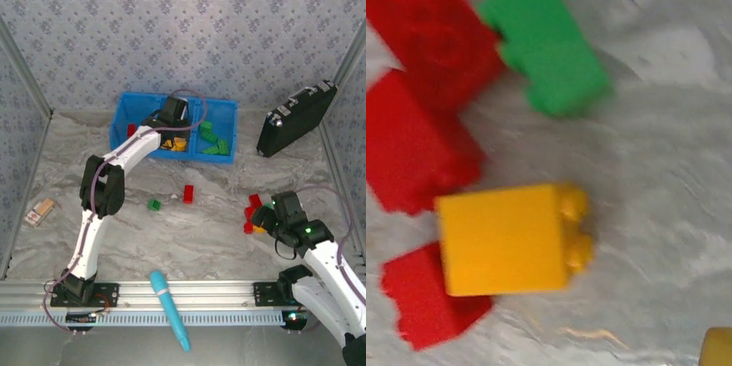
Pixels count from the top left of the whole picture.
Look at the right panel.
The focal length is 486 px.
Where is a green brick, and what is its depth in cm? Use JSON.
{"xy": [539, 33], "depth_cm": 14.3}
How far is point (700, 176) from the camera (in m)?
0.159
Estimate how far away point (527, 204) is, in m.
0.146
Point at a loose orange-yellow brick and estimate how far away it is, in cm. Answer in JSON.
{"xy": [512, 240], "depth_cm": 14.7}
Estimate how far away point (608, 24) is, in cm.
16.8
